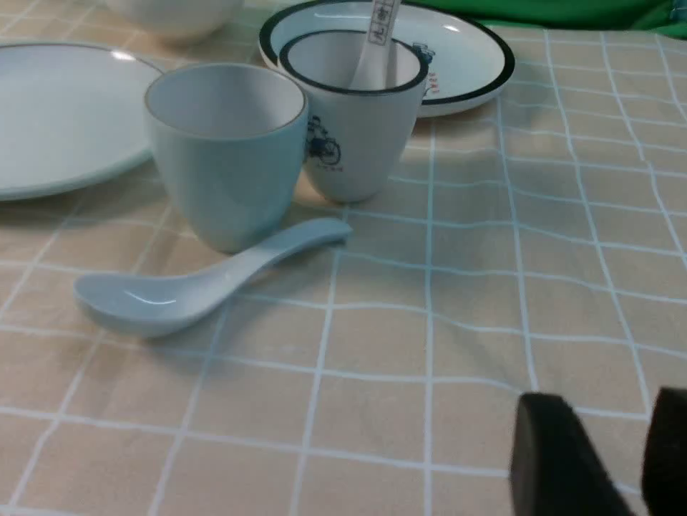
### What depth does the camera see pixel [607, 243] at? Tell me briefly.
Depth: 14.3 in.

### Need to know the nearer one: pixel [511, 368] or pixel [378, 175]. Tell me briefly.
Pixel [511, 368] is in front.

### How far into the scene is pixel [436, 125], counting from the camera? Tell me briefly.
I'd say 17.7 in.

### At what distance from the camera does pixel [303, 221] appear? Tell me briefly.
That's 13.4 in.

